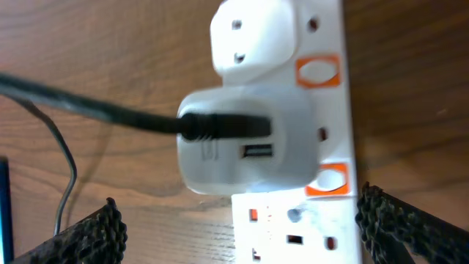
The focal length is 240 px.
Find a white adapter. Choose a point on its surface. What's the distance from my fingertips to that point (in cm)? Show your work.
Where the fingertips would meet: pixel (231, 218), depth ≈ 9.5 cm
White adapter: pixel (230, 166), depth ≈ 10.0 cm
Ahead = object depth - fingertip depth = 10.0 - 9.5 = 0.5 cm
Right of the fingertips ≈ -0.1 cm
Down from the fingertips ≈ -2.0 cm
Distance = sqrt(ahead^2 + right^2 + down^2) = sqrt(0.5^2 + (-0.1)^2 + (-2.0)^2) = 2.1 cm
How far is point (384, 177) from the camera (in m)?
0.127
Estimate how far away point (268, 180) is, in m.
0.094
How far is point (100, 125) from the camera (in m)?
0.225
